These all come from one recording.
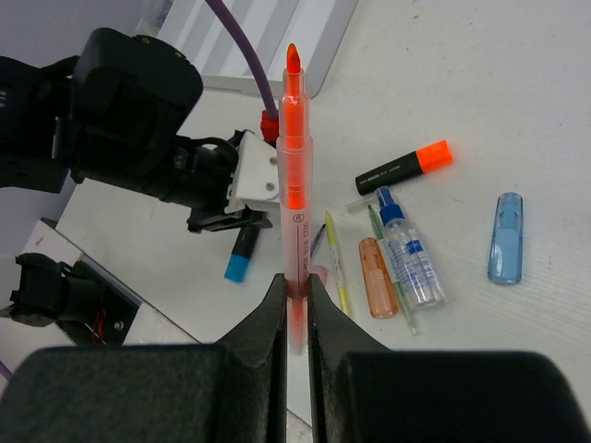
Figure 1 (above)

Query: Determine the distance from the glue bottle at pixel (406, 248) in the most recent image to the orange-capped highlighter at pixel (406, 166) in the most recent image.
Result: 0.091 metres.
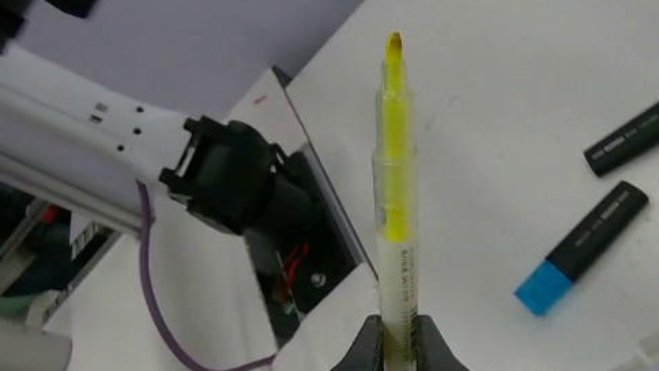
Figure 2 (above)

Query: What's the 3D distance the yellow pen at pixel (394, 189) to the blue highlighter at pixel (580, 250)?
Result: 0.260 metres.
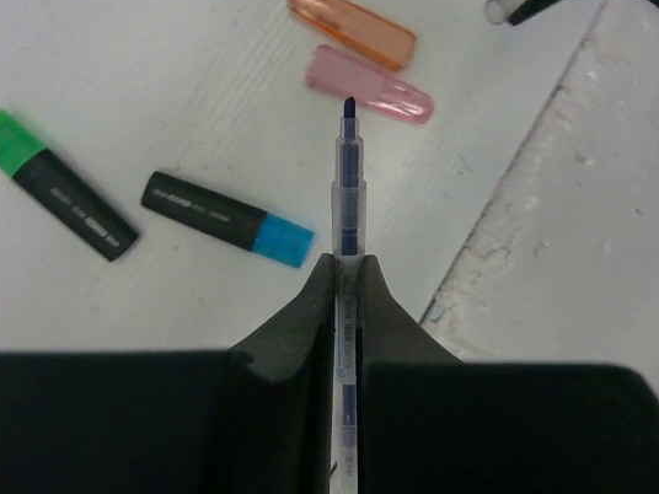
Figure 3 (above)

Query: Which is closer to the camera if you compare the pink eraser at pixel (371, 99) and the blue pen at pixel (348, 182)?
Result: The blue pen.
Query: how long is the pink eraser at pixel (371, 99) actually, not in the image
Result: 0.083 metres.
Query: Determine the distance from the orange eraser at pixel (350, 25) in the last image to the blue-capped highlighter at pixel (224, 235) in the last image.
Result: 0.151 metres.
